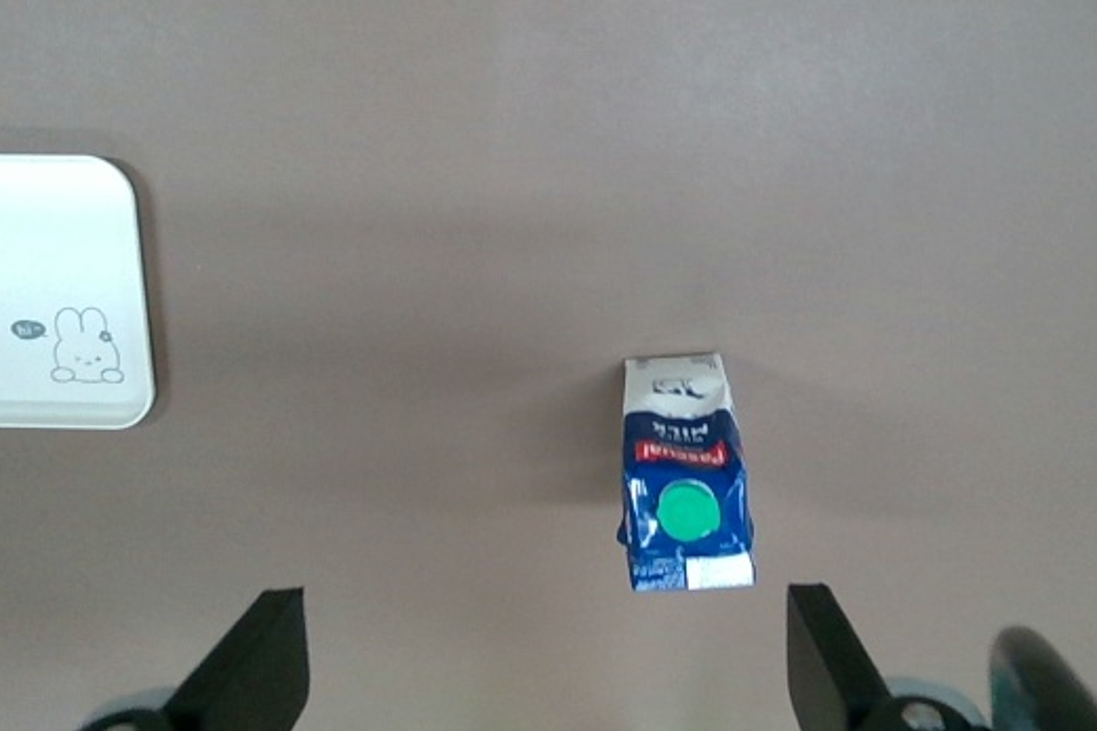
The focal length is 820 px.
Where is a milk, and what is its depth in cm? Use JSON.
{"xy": [685, 477], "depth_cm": 46.1}
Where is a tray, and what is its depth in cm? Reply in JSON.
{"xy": [28, 289], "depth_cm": 63.4}
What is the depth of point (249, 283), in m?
0.637
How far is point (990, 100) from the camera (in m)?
0.595
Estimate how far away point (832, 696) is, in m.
0.118
